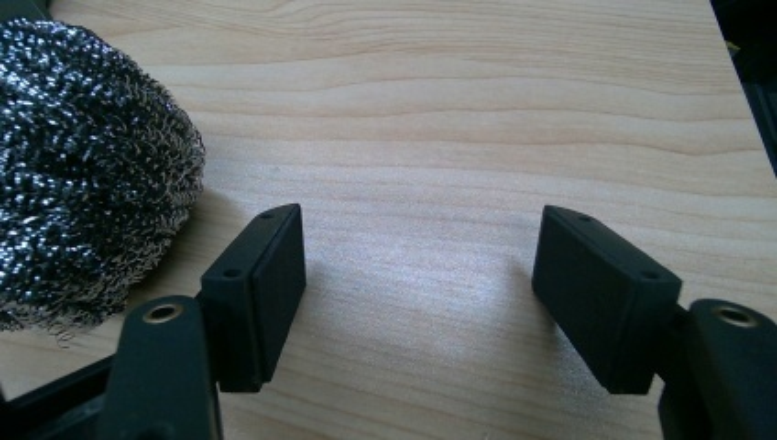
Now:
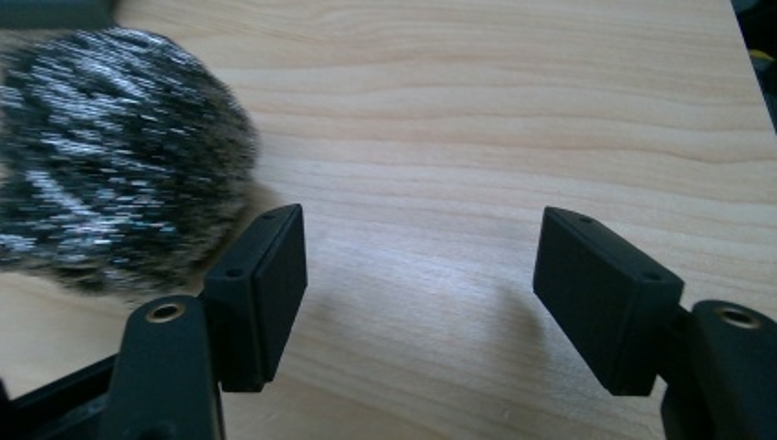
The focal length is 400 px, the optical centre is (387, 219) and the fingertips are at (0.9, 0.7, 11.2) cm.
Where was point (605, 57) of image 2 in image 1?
[580, 46]
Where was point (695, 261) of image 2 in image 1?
[681, 259]
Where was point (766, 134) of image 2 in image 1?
[746, 124]
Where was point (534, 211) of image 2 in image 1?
[511, 212]
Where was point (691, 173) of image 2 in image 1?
[672, 166]
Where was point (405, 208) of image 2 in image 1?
[371, 213]
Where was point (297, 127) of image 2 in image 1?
[254, 128]
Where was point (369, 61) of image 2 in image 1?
[331, 54]
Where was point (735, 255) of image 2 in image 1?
[721, 253]
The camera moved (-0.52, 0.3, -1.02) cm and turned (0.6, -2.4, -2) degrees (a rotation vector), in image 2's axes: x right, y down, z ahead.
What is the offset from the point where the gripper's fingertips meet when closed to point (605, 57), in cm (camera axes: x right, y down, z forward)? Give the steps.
Same point in image 1: (580, 46)
Lens distortion: small
Corrected for the turn = (580, 46) rotated by (-0.6, 2.4, 2) degrees = (606, 54)
Disparity in y = 54 − 57 = -3 px, too small to triangulate
Depth ≈ 16.2 cm
Right of the camera = (x − centre x) × depth / focal length = (605 − 387) × 16.2 / 400 = 8.8 cm
Down from the camera = (y − centre y) × depth / focal length = (57 − 219) × 16.2 / 400 = -6.6 cm
From the fingertips = (right, down, depth) − fingertips = (8.8, -6.6, 16.2) − (0.9, 0.7, 11.2) = (7.9, -7.3, 5.0) cm
Would closing now pinch that exact spot? no
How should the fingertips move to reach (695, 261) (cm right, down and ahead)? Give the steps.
Same point in image 1: (681, 259)
Lens distortion: small
Corrected for the turn = (681, 259) rotated by (-0.6, 2.4, 2) degrees = (706, 275)
Disparity in y = 275 − 261 = 14 px
Pixels from centre = 275 − 219 = 56 px
Depth = (focal length × move down − pixels from centre × move ahead) / disparity = (400 × 0.3 − 56 × (-1.02)) / 14 = (120 − (-57.12)) / 14 = 177.12 / 14 = 12.7 cm
Right of the camera = (x − centre x) × depth / focal length = (695 − 387) × 12.7 / 400 = 9.8 cm
Down from the camera = (y − centre y) × depth / focal length = (261 − 219) × 12.7 / 400 = 1.3 cm
From the fingertips = (right, down, depth) − fingertips = (9.8, 1.3, 12.7) − (0.9, 0.7, 11.2) = (8.9, 0.6, 1.5) cm
Would closing now pinch that exact spot? no
